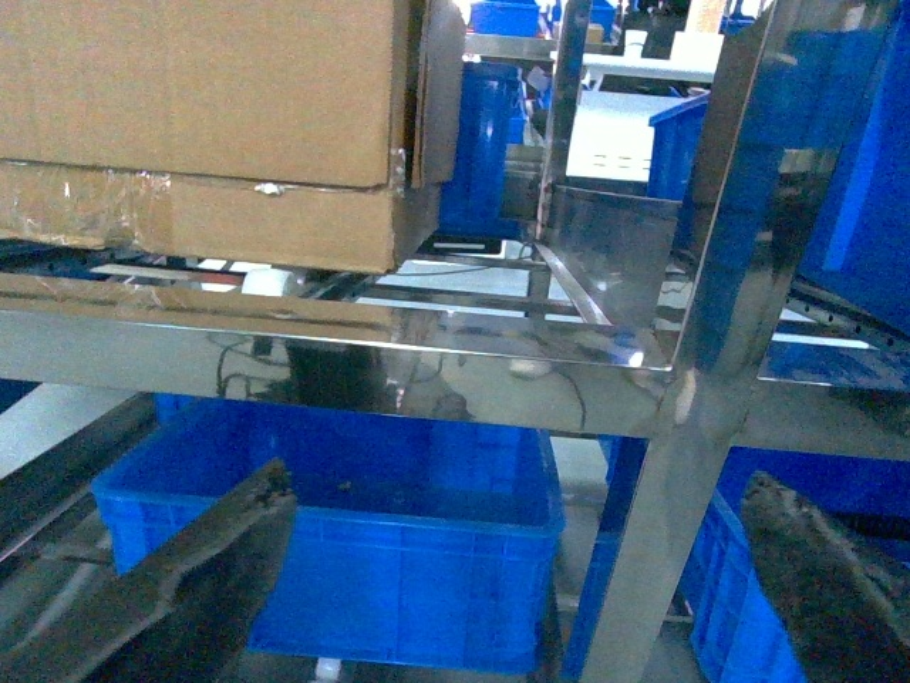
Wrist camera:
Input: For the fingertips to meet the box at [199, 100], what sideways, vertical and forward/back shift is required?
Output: left by 5.7 inches / up by 1.4 inches / forward by 9.2 inches
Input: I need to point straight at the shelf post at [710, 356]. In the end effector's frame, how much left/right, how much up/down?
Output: right by 3.6 inches / down by 2.0 inches
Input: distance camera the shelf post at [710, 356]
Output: 9.4 inches
